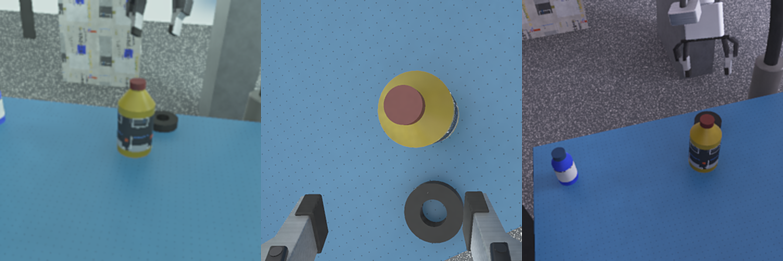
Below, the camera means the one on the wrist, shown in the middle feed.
The distance of the bottle at x=415, y=108 from point x=364, y=232 is about 228 mm.
The 3D distance between point x=436, y=134 and point x=369, y=128 comes to 145 mm.
The scene depth at point x=420, y=171 is 356 mm.
